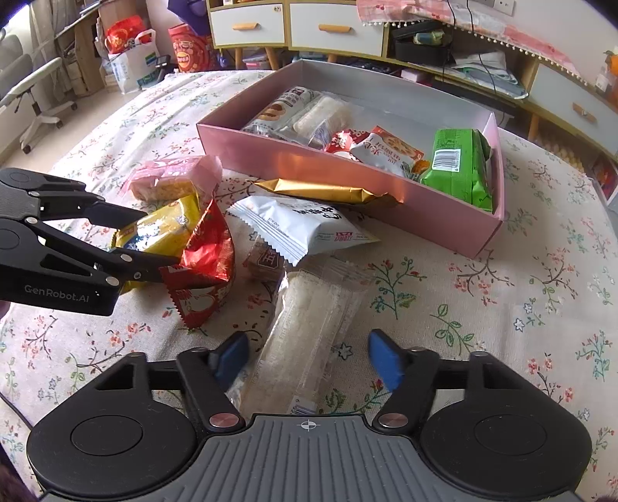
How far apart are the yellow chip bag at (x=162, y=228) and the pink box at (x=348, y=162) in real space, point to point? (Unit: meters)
Looks like 0.135 m.

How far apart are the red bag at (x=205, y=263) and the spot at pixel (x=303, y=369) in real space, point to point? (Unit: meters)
Looks like 0.077 m.

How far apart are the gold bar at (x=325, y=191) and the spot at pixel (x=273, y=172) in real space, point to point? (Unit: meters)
Looks like 0.068 m.

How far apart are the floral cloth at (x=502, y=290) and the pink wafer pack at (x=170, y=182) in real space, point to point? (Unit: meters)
Looks like 0.268 m.

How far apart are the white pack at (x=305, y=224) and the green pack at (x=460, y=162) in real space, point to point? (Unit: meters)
Looks like 0.129 m.

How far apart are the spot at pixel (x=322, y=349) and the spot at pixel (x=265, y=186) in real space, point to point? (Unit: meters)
Looks like 0.119 m.

